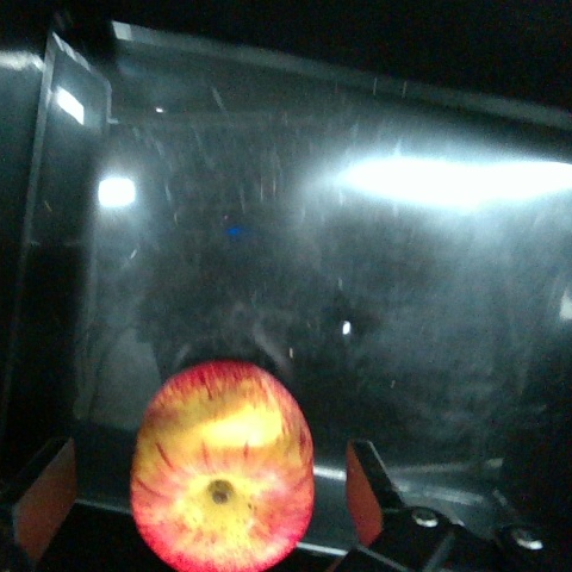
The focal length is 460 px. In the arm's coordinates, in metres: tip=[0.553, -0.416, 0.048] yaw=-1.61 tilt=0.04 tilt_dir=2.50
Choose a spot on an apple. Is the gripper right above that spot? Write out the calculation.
Apple: at (224, 487)
Spot straight below the gripper: (210, 465)
Error right in the image: about 0.005 m
Error up in the image: about 0.000 m
Image right, in the arm's axes = (cos(yaw), sin(yaw)) = (cos(-1.61), sin(-1.61)) = (-0.039, -0.999)
Image up, in the arm's axes = (-sin(yaw), cos(yaw)) = (0.999, -0.039)
Move = error right * image right + error up * image up = 0.005 * (-0.039, -0.999) + 0.000 * (0.999, -0.039) = (0.000, -0.005) m
New position = tip + move = (0.553, -0.416) + (0.000, -0.005) = (0.553, -0.421) m
Distance to move = sqrt(0.000^2 + (-0.005)^2) = 0.005 m
Lined up (within 0.02 m)? 0.005 < 0.02, so yes
